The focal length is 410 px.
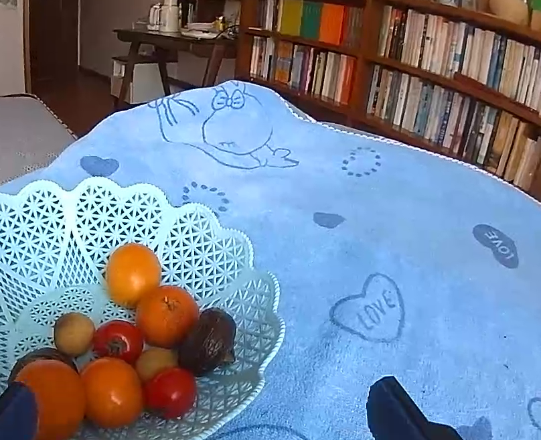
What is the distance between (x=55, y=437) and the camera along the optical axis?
13.8 cm

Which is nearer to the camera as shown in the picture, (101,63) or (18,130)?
(18,130)

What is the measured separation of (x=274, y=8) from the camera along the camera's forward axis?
1950mm

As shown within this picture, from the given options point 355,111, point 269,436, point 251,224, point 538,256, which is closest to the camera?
point 269,436

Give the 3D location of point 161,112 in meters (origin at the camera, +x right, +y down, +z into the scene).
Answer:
(-0.119, -0.123, 0.440)

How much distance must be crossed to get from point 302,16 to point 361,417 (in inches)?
77.19

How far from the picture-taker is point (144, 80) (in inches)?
119.34

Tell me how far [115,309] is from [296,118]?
0.428 meters

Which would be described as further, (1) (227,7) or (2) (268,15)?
(1) (227,7)

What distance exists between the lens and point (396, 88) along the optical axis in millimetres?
1538

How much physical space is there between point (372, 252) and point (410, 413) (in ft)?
0.959

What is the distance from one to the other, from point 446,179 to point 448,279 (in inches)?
8.73

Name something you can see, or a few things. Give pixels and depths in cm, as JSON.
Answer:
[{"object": "dark brown fruit", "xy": [208, 340], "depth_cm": 20.4}, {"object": "pale green lattice basket", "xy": [19, 240], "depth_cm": 25.0}, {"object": "blue towel-covered tabletop", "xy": [441, 253], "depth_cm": 39.4}]

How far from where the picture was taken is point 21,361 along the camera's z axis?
182 millimetres

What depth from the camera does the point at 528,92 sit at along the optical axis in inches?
44.46

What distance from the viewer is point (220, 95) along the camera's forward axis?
1.555 feet

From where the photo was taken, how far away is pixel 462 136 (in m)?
1.370

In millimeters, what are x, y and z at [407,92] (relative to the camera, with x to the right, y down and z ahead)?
(547, -505, 1508)
